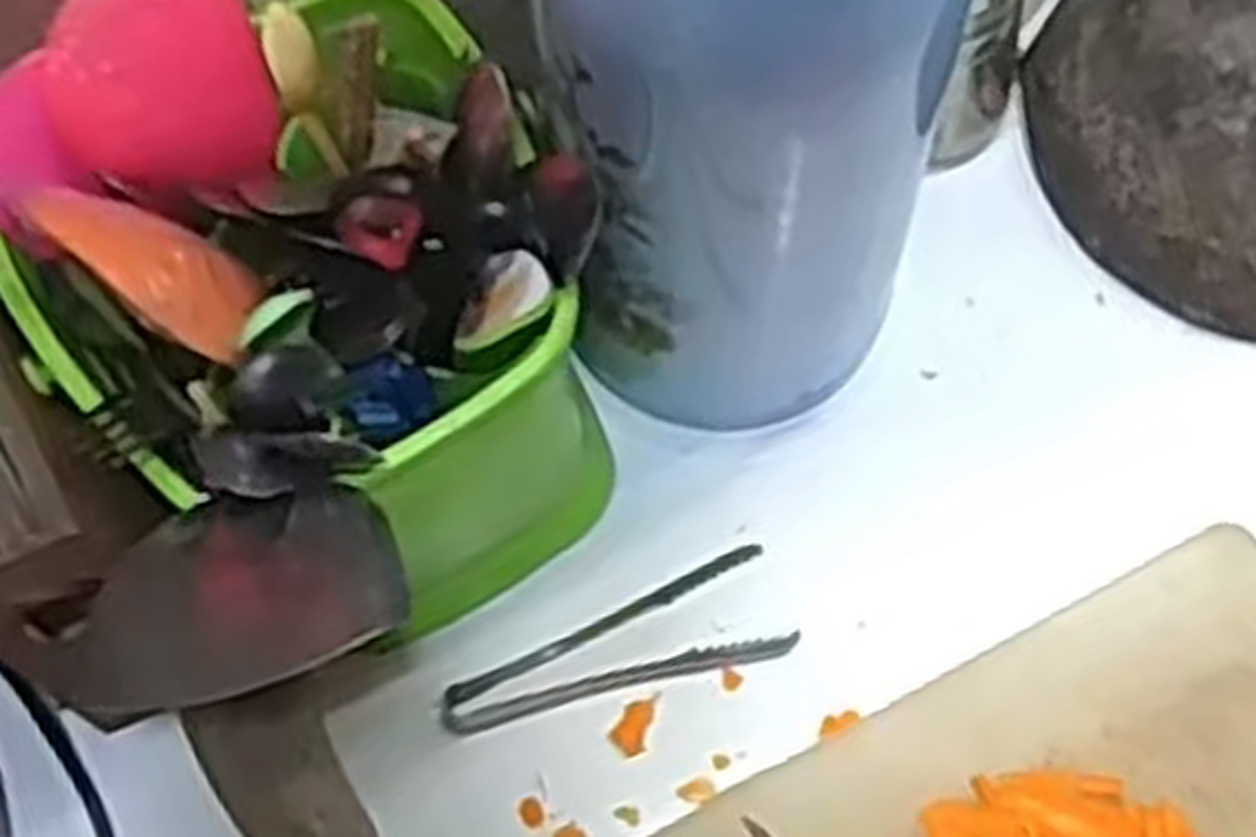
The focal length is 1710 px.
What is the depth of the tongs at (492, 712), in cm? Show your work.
Opposite edges: (471, 735), (776, 635)
Real span ≈ 12.2 cm
Apparent span = √((776 - 471)² + (735 - 635)²) = 321 px
Depth = focal length · real span / apparent span = 1710 · 12.2 / 321 = 65.0 cm
